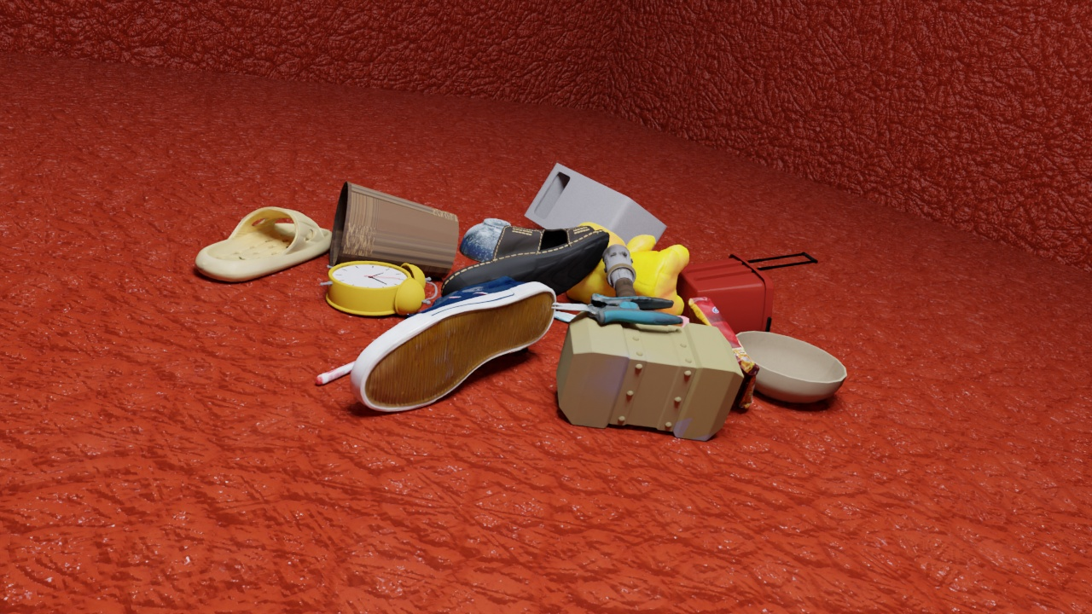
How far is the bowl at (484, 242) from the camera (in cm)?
135.7
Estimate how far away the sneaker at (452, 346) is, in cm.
89.6
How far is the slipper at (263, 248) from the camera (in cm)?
113.5
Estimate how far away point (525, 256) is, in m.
1.034
